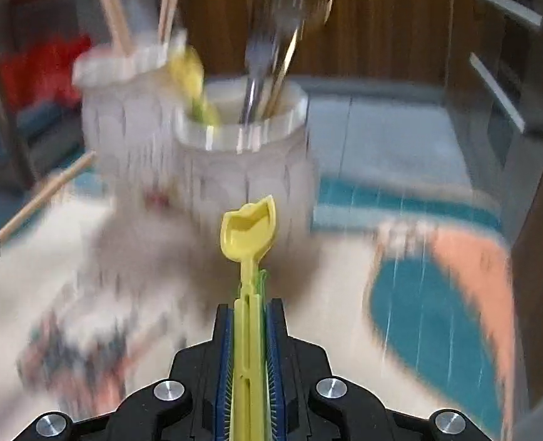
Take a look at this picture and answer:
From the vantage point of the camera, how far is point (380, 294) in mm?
229

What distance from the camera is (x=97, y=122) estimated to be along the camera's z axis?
227mm

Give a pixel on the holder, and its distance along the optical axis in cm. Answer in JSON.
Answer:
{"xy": [245, 165], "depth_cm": 20.4}

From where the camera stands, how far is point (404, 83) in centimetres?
157.2

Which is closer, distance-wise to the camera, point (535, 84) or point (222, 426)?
point (222, 426)

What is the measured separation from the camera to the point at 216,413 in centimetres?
7.4

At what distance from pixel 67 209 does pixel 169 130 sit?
161 millimetres

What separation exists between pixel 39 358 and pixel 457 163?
135.8 cm

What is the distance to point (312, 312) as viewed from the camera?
0.225 m

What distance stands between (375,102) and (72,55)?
1.345 m

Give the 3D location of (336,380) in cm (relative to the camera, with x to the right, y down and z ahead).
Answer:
(1.5, 3.6, 8.2)

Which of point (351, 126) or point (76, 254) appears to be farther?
point (351, 126)

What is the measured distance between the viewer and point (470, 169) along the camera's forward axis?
1152 millimetres

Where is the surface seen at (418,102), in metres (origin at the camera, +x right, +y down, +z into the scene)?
(0.672, -0.536, 1.610)

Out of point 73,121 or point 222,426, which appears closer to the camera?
point 222,426

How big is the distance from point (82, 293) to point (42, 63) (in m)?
0.577

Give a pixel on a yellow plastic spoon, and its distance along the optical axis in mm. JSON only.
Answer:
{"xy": [248, 240], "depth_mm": 146}

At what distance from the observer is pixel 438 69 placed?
4.871 feet

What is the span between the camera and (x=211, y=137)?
197 mm
